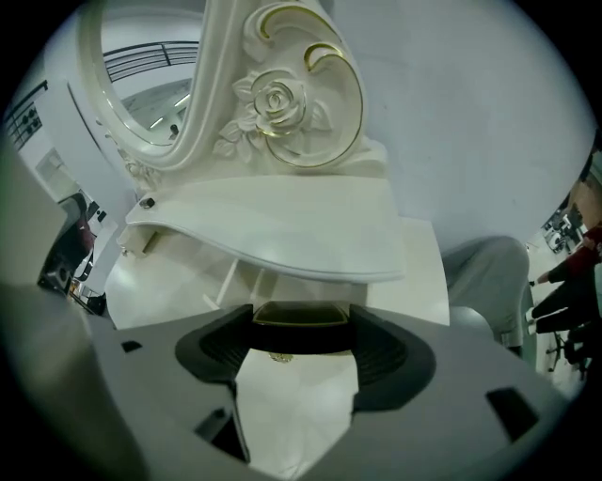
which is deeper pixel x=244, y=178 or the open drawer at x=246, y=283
pixel x=244, y=178
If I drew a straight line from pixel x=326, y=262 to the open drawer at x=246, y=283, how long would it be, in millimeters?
114mm
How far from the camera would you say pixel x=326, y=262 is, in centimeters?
11.1cm
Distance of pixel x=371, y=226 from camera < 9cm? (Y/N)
N
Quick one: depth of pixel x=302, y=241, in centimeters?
12.6cm
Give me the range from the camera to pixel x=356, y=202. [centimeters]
14.4cm
